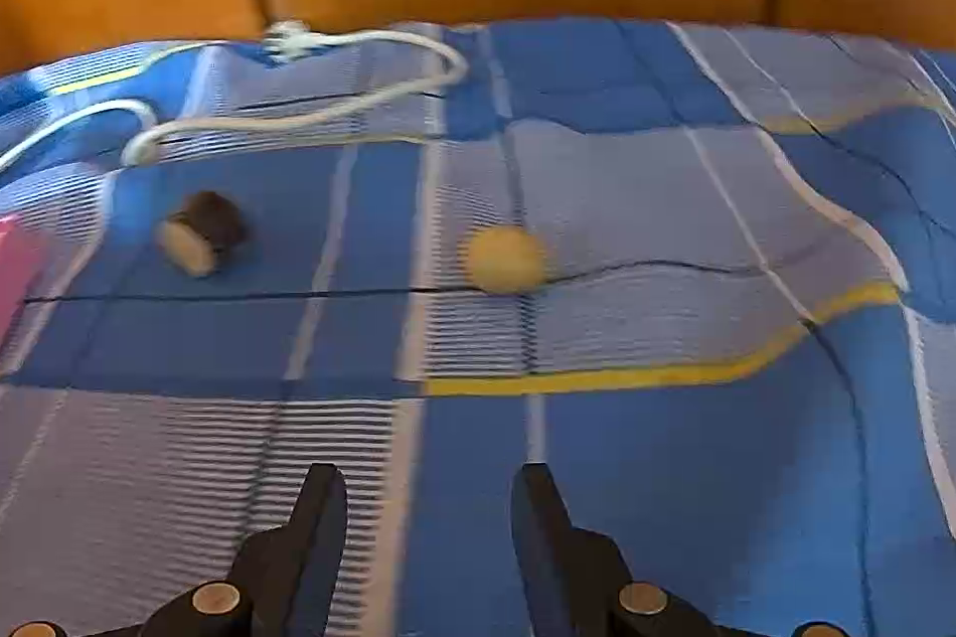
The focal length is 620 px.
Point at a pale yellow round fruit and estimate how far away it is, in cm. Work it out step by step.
Location: (504, 260)
Edge pixels: (462, 260), (547, 260)
Size in the image = 547 - 462 = 85 px
Actual size: about 3.0 cm
Distance = focal length * actual size / size in the image = 620 * 3.0 / 85 = 21.9 cm
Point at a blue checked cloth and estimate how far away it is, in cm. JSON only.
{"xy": [868, 345], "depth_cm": 15.2}
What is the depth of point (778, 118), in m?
0.282
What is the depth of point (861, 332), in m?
0.155
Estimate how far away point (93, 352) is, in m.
0.221
